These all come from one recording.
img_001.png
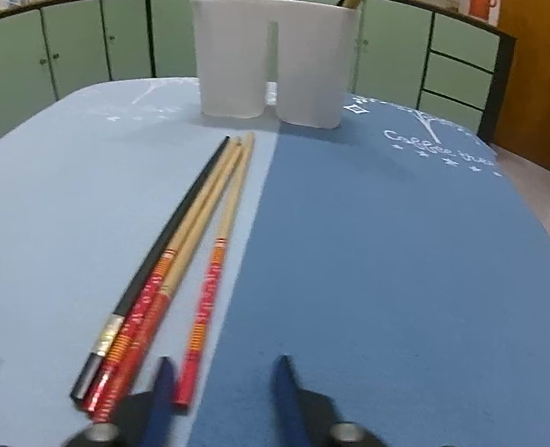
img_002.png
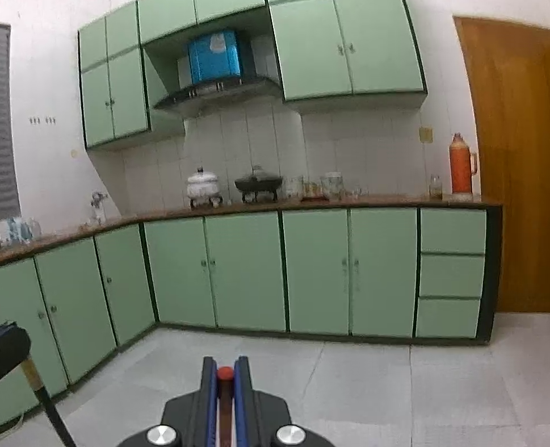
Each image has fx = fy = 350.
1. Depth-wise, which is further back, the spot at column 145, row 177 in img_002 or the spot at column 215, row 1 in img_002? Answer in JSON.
{"value": "spot at column 145, row 177 in img_002"}
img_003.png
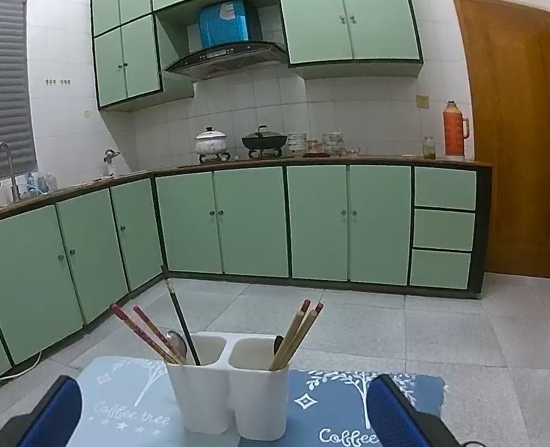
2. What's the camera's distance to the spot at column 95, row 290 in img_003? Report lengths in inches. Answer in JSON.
{"value_in": 67.8}
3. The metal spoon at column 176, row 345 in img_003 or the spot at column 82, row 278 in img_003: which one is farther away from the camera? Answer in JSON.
{"value": "spot at column 82, row 278 in img_003"}
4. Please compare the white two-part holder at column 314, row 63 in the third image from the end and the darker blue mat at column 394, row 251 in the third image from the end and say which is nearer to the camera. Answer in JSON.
{"value": "darker blue mat"}
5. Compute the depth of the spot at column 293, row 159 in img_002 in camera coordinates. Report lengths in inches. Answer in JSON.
{"value_in": 92.1}
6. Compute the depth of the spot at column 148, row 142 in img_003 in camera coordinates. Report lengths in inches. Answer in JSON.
{"value_in": 112.2}
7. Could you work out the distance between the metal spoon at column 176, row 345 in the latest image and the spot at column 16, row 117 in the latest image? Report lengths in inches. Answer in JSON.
{"value_in": 86.0}
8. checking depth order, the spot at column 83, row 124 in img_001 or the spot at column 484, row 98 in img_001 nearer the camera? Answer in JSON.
{"value": "spot at column 83, row 124 in img_001"}
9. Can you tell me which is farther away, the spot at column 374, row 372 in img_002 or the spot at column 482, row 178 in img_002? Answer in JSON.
{"value": "spot at column 482, row 178 in img_002"}
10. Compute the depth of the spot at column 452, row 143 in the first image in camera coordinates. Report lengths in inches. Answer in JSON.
{"value_in": 13.8}
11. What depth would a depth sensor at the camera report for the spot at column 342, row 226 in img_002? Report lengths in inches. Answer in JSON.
{"value_in": 69.7}
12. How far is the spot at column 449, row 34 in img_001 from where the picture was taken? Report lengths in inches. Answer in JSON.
{"value_in": 57.3}
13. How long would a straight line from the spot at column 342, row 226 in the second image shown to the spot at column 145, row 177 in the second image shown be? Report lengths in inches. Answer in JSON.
{"value_in": 68.1}
